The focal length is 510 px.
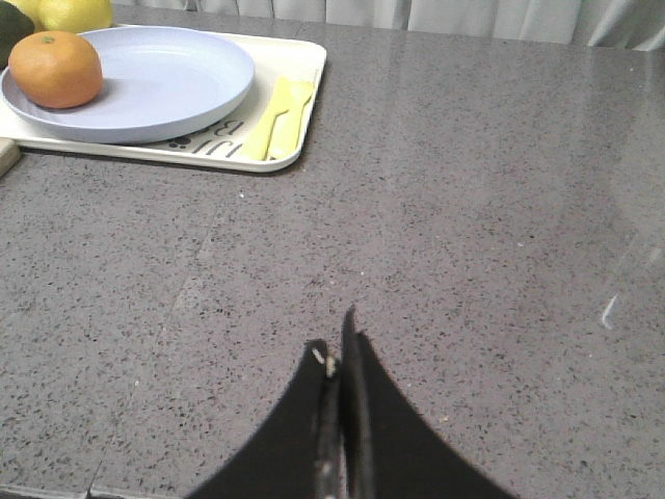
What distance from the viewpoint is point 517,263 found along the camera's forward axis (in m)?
0.358

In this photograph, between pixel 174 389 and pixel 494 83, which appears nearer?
pixel 174 389

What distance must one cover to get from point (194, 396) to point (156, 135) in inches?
9.53

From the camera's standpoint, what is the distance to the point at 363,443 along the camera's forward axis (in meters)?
0.074

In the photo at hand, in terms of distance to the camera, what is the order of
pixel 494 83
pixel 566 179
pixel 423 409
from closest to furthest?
pixel 423 409
pixel 566 179
pixel 494 83

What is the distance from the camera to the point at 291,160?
0.424m

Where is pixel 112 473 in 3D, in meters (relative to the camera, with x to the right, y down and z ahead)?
(-0.100, 0.109, 0.238)

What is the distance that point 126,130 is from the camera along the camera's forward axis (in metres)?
0.412

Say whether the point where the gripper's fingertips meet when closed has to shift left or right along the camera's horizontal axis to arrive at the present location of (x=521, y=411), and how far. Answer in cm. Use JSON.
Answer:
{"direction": "right", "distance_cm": 9.8}

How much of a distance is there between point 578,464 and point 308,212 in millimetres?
232

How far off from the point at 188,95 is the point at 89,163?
0.463 feet

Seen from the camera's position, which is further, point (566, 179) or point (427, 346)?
point (566, 179)

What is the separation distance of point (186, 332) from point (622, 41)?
68.3cm

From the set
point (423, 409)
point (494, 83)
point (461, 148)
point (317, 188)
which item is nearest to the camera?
point (423, 409)

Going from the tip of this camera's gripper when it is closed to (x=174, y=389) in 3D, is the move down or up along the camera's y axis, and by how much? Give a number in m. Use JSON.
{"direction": "down", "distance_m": 0.048}

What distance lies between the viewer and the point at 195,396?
0.268m

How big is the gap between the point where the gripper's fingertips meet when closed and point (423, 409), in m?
0.171

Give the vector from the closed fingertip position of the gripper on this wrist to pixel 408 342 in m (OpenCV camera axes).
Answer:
(0.044, 0.030, 0.185)

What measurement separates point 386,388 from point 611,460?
22.6 cm

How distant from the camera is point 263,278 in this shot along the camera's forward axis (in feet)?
1.090

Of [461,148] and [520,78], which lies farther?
[520,78]

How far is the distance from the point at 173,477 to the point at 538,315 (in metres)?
0.229

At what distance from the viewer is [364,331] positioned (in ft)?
1.005

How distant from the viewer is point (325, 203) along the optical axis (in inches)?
15.62

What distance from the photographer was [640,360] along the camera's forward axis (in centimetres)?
30.1

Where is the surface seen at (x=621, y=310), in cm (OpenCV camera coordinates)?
(18.7, 4.7, 33.0)

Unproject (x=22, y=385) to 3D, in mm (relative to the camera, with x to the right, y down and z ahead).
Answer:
(-159, 77, 268)
